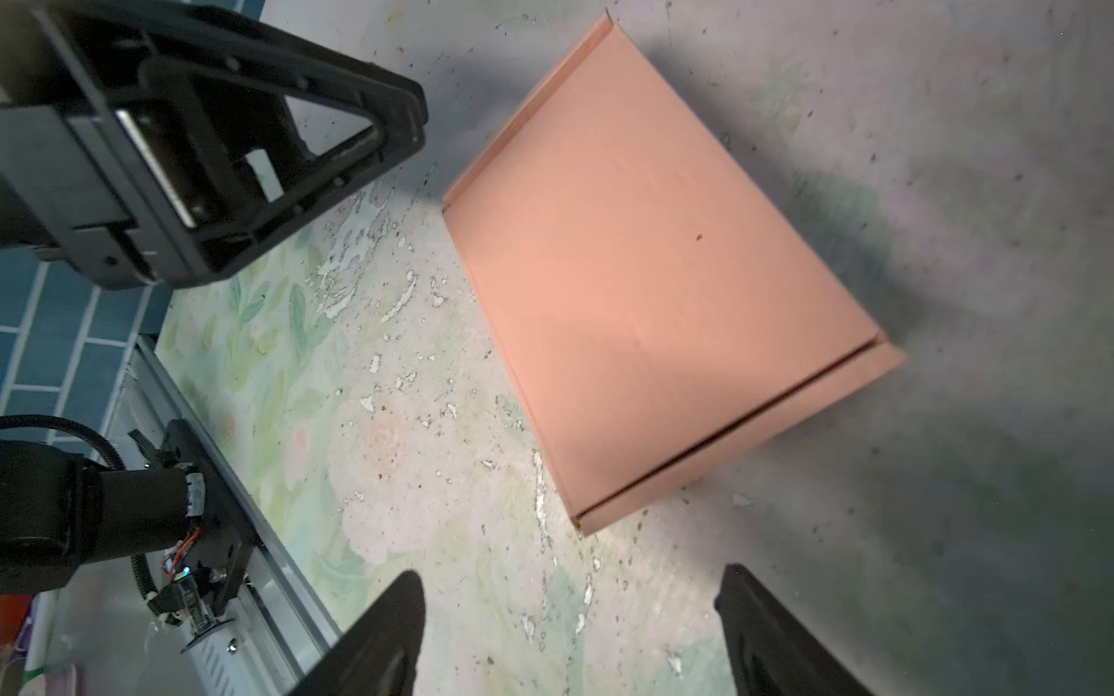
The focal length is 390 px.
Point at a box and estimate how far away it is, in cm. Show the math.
Position in the image: (679, 329)
Edges: (517, 392), (755, 186)
Apparent size = √((755 − 517)² + (392 − 186)²) = 315 px
True size ≈ 10.0 cm
Distance = focal length × true size / apparent size = 390 × 10.0 / 315 = 12.4 cm
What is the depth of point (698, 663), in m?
0.144
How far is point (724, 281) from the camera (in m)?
0.116
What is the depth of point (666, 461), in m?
0.117
